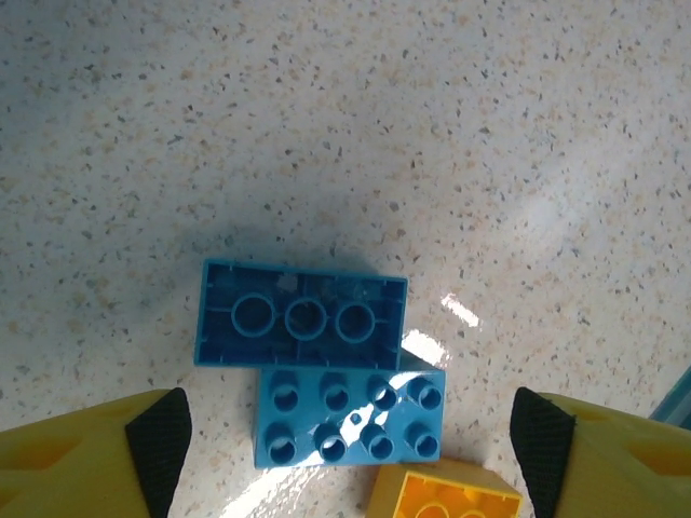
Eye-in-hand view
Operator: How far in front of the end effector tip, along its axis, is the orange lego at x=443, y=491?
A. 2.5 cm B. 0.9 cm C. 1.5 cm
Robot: A
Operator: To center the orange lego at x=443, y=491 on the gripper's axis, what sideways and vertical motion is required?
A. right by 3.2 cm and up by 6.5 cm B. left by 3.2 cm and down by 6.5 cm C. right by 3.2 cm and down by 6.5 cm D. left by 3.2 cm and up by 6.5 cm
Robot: C
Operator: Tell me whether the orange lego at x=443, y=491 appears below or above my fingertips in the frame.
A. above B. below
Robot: B
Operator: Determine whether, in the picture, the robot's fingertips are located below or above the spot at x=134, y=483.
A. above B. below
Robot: A
